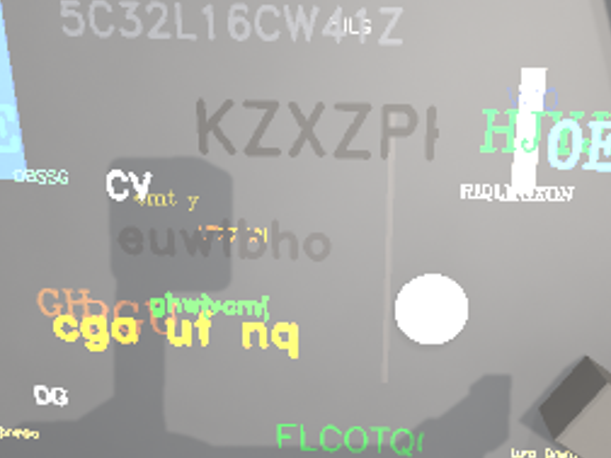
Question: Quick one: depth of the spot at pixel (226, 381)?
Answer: 21.9 cm

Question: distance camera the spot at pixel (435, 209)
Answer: 19.7 cm

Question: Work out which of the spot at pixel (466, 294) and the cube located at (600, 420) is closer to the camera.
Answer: the cube located at (600, 420)

